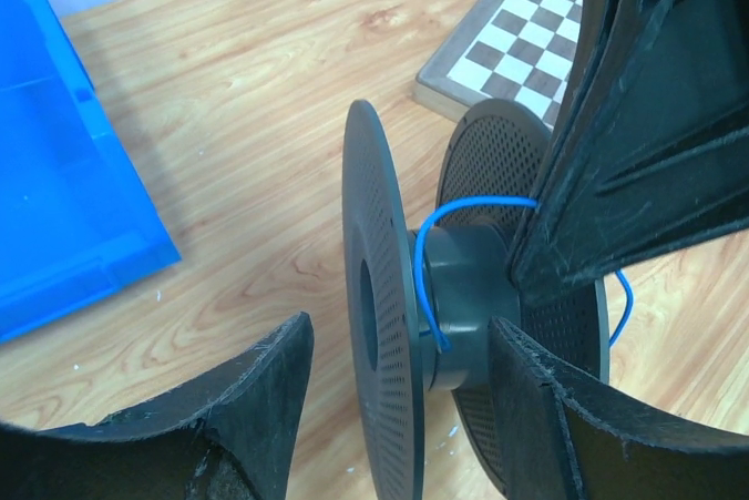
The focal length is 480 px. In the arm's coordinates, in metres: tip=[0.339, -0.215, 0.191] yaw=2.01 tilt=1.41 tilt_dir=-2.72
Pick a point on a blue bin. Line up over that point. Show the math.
Blue bin: pixel (47, 233)
Going straight down, the gripper lands at: (398, 326)
Offset right in the image ≈ -0.234 m
Offset up in the image ≈ 0.127 m
Image right, in the arm's axes = (cos(yaw), sin(yaw)) = (cos(2.01), sin(2.01)) = (-0.425, 0.905)
Image up, in the arm's axes = (-sin(yaw), cos(yaw)) = (-0.905, -0.425)
Move = offset right · image right + offset up · image up = -0.234 · (-0.425, 0.905) + 0.127 · (-0.905, -0.425) = (-0.015, -0.266) m
Target = tip + move = (0.339, -0.215) + (-0.015, -0.266) = (0.324, -0.481) m
Distance to move = √((-0.015)² + (-0.266)²) = 0.266 m
Lined up already (within 0.02 m)? 0.266 ≥ 0.02, so no
